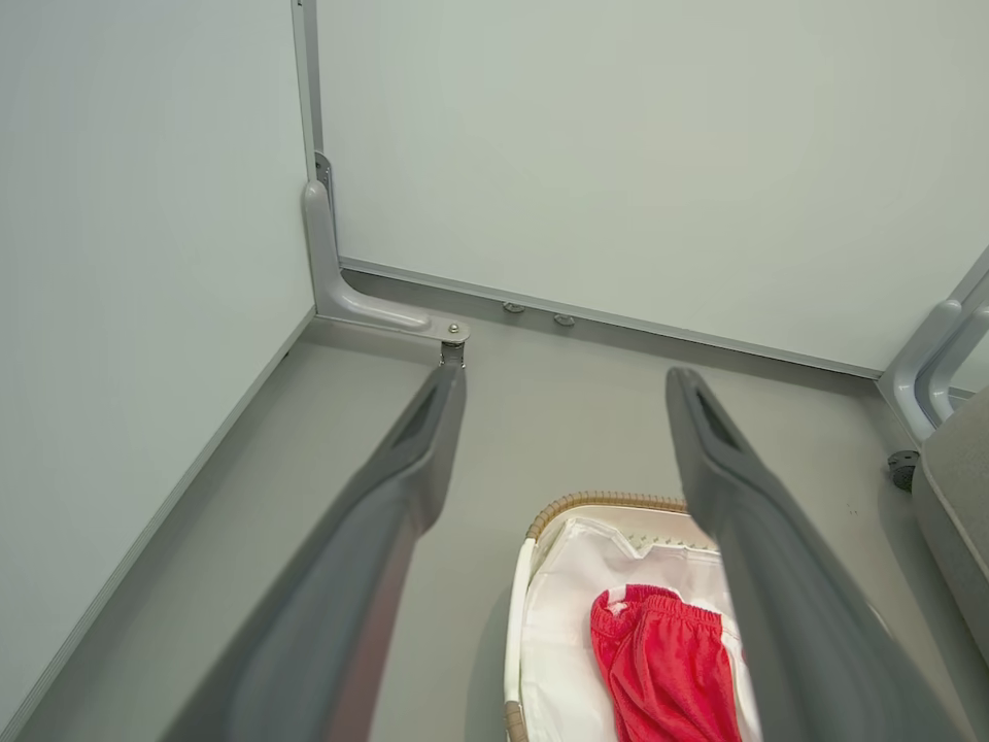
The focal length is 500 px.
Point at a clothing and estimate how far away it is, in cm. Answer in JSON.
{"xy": [661, 658], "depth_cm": 39.7}
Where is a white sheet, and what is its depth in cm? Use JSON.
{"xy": [593, 563], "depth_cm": 48.6}
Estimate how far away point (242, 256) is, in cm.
48.8
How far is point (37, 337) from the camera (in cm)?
28.7
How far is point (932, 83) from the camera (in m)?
0.597
